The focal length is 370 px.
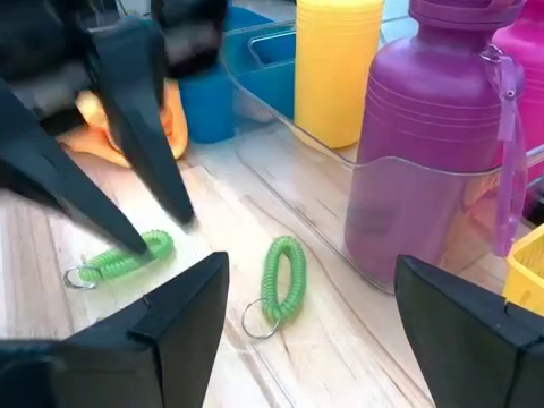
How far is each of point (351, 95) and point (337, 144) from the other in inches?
2.05

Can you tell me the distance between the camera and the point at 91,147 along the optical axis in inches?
13.65

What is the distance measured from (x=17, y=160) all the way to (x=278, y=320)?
0.520 ft

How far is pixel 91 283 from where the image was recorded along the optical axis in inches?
9.80

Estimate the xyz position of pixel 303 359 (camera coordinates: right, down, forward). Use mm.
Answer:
(18, 88, 208)

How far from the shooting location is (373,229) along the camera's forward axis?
0.710ft

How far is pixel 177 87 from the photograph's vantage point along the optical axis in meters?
0.338

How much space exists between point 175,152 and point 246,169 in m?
0.071

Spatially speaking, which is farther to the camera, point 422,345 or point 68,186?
point 68,186

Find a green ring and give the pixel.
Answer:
[125,260]

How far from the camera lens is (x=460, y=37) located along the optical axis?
0.153 m

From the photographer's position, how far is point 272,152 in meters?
0.372

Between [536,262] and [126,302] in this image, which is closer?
[536,262]

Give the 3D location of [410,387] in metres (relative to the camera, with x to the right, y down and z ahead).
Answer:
(0.074, 0.098, 0.195)

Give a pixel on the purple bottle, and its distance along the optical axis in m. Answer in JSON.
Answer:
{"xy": [421, 135], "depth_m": 0.171}

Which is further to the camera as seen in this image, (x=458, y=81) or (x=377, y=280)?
(x=377, y=280)

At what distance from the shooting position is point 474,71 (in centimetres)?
15.6

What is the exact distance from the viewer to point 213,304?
9.0cm

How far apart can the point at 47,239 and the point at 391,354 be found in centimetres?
25.8
